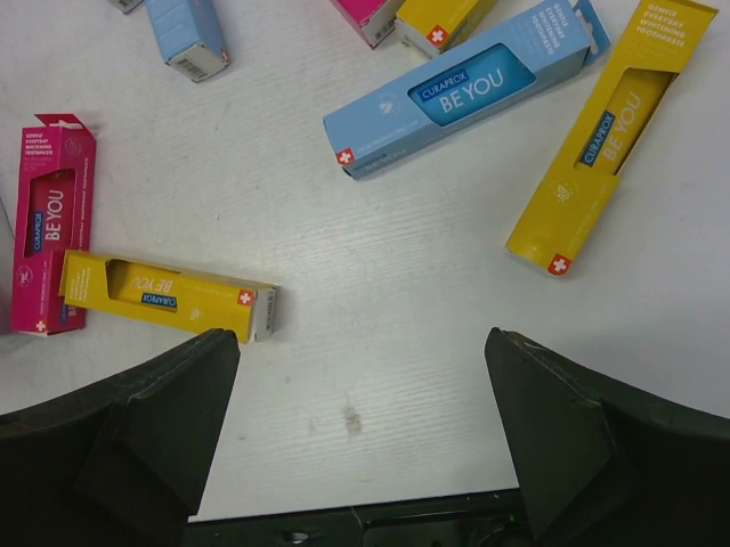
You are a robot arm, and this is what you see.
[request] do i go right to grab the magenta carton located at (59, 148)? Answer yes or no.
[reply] No.
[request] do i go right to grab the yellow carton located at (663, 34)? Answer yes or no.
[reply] Yes.
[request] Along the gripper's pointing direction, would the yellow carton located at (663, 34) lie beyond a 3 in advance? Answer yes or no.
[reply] Yes.
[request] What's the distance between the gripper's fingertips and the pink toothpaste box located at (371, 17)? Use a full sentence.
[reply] The distance from the fingertips to the pink toothpaste box located at (371, 17) is 0.222 m.
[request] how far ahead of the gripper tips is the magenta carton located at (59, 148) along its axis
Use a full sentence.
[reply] The approach depth from the fingertips to the magenta carton located at (59, 148) is about 0.208 m.
